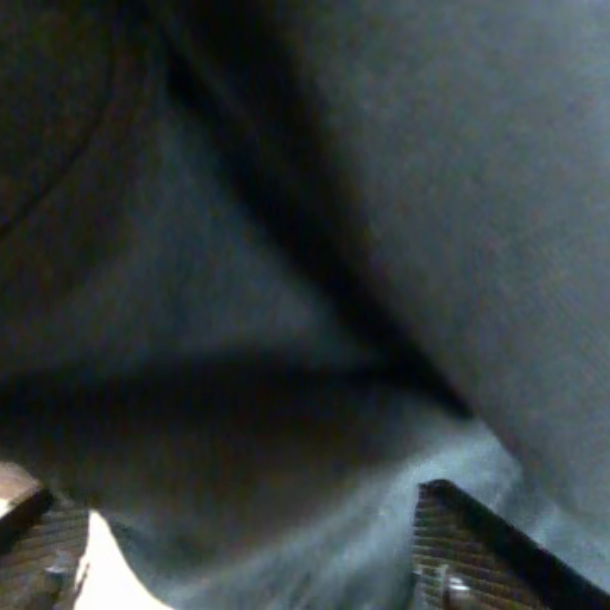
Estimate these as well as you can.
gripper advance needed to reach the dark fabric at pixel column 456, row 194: 0.7 cm.
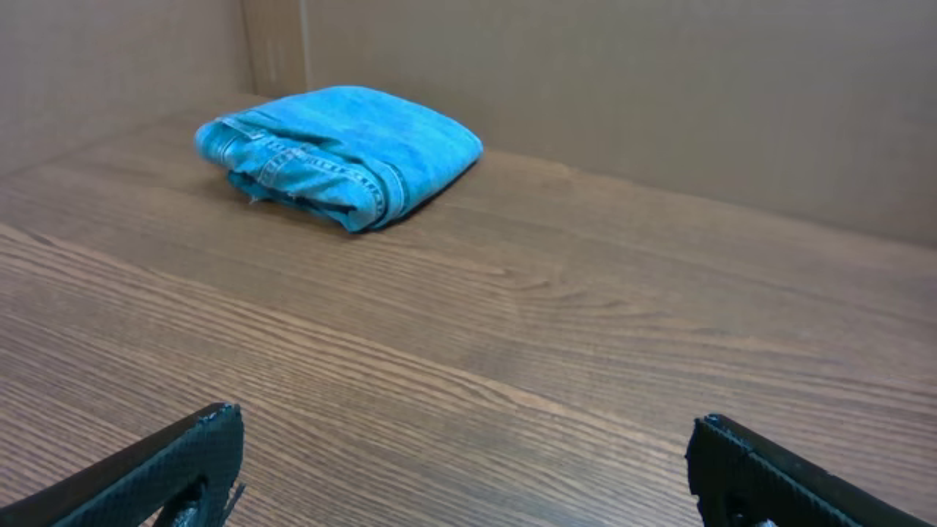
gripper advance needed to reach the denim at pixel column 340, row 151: 35.8 cm.
